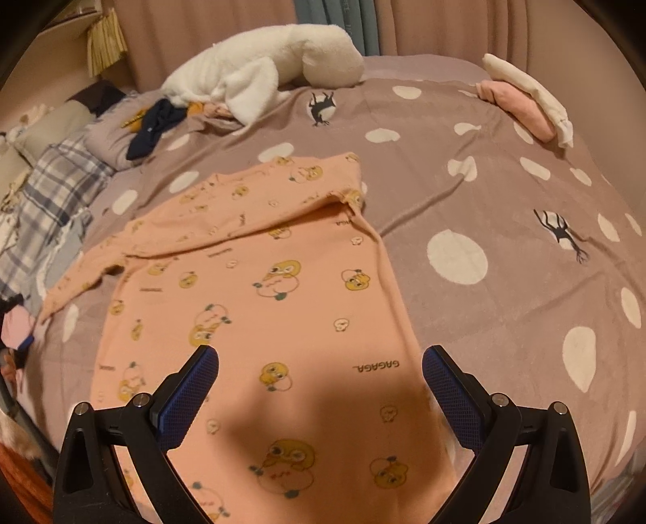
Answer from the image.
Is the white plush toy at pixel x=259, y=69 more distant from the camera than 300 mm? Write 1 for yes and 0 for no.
1
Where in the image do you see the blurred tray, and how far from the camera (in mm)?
I can't answer that: there isn't a blurred tray in the photo.
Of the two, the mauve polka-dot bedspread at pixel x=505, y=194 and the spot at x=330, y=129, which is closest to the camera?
It's the mauve polka-dot bedspread at pixel x=505, y=194.
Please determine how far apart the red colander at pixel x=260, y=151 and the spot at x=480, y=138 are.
No red colander in view, so I can't say.
